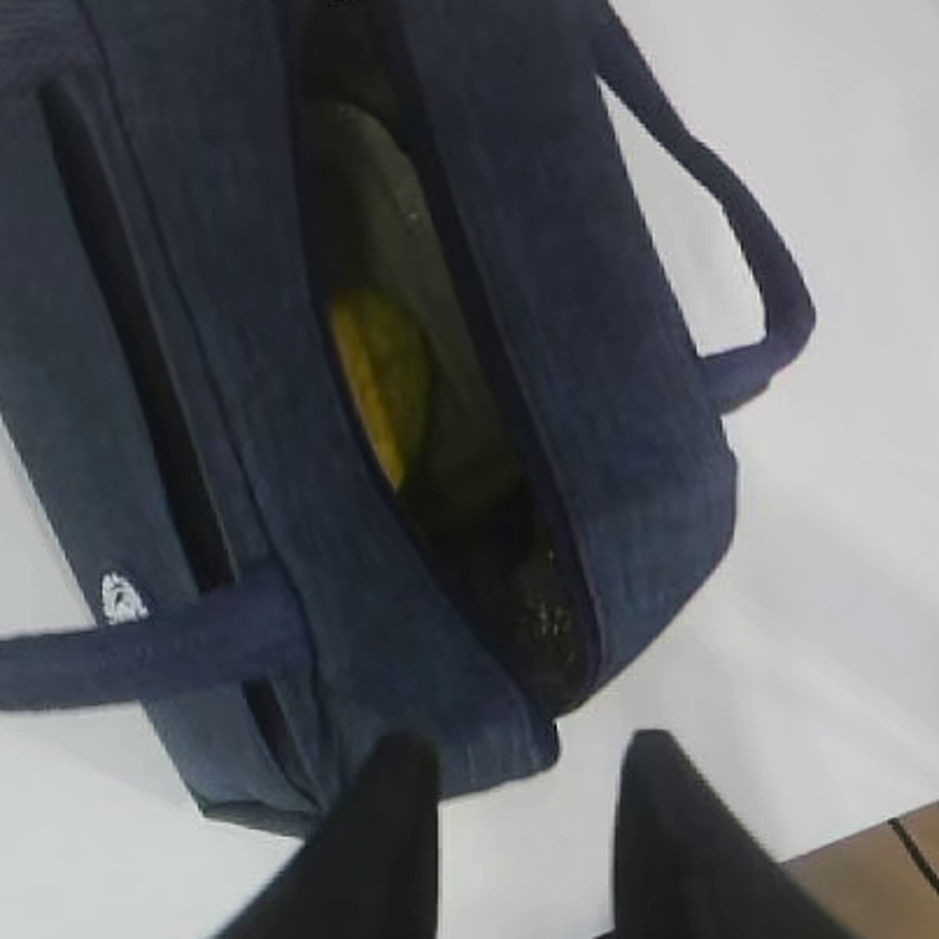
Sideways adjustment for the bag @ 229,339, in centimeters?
5.5 cm to the left
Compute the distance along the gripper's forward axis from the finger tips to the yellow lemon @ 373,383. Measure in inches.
About 7.7 in
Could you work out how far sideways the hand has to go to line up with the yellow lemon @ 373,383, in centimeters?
4.0 cm to the left
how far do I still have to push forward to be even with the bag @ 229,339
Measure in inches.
About 4.3 in
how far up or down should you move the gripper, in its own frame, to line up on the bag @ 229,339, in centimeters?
3.0 cm up
